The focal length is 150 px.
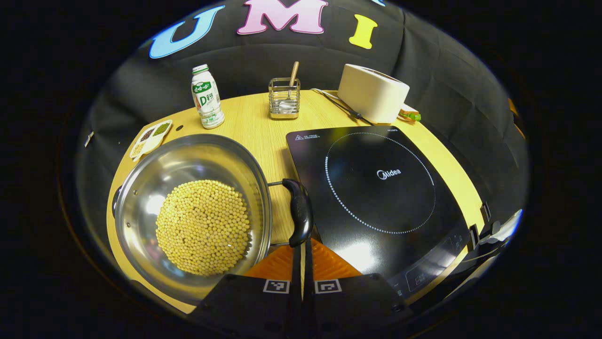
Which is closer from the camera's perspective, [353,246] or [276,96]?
[353,246]

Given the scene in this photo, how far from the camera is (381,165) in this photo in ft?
0.671

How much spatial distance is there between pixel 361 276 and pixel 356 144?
0.702 feet

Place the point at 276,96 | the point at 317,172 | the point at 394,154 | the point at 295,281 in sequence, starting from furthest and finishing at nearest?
the point at 276,96, the point at 394,154, the point at 317,172, the point at 295,281

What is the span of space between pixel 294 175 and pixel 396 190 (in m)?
0.162

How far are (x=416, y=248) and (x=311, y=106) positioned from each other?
46.1 cm

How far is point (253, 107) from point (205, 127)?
6.51 inches

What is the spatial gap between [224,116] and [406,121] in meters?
0.591

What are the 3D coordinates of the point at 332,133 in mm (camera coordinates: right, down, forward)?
(53, -73, 243)

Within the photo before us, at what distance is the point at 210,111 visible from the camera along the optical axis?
296 millimetres

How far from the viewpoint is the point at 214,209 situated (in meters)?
0.189

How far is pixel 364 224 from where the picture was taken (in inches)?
5.94

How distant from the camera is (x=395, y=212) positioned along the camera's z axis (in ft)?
0.523

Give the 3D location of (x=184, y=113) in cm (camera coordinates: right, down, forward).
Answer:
(-44.9, -25.8, 40.6)

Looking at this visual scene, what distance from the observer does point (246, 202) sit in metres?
0.199

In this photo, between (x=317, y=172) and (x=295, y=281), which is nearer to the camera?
(x=295, y=281)

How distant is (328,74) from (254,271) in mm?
773

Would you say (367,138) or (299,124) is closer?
(367,138)

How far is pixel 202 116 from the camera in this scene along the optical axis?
0.978 ft

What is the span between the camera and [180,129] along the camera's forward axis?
33.6cm

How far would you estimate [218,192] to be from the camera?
0.206 m

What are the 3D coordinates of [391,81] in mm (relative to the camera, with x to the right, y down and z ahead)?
(215, -245, 247)

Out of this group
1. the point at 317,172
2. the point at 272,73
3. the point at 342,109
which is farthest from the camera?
the point at 272,73
